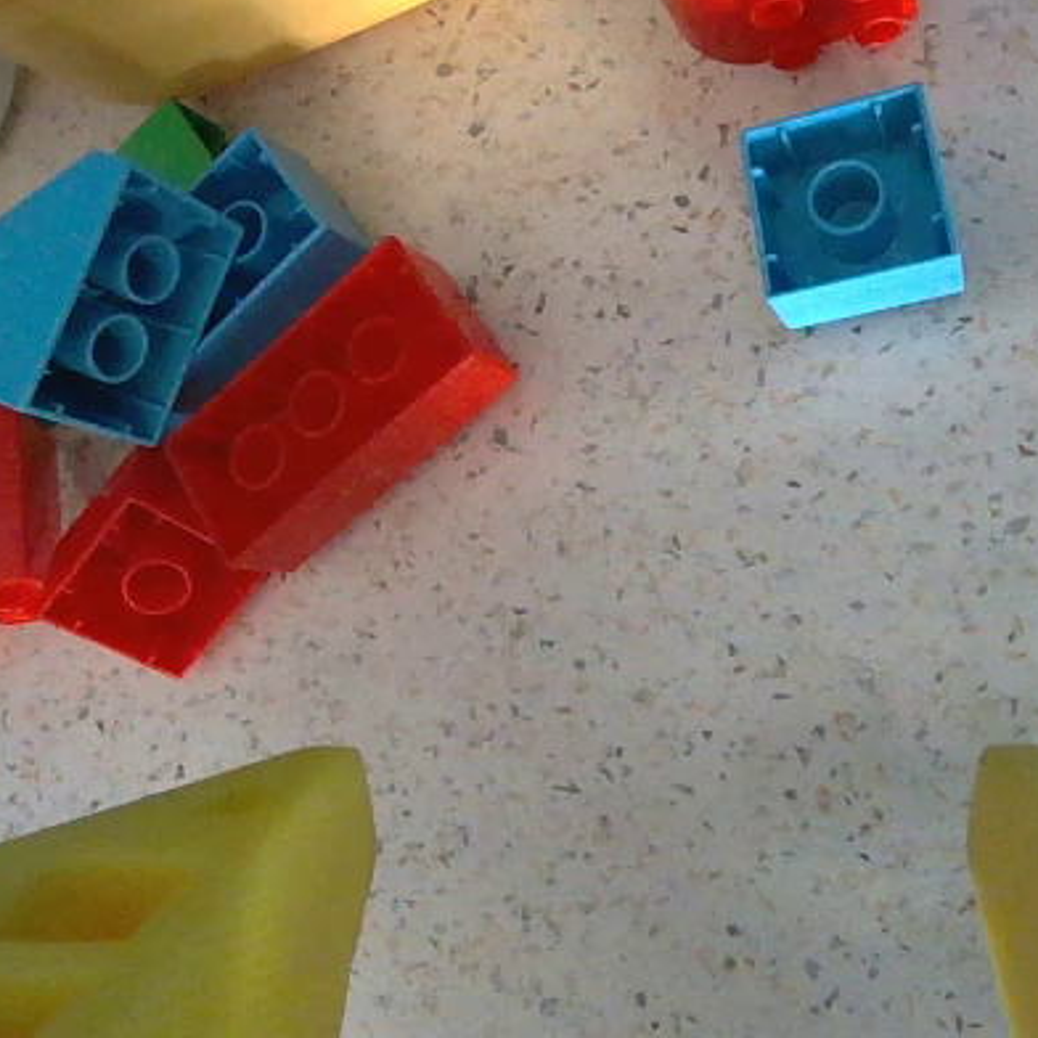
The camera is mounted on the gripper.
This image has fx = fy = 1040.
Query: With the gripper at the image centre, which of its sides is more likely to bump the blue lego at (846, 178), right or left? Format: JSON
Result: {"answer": "right"}
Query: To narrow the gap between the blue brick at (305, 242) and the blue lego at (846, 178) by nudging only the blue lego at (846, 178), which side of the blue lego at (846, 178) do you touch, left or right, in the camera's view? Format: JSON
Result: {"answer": "right"}
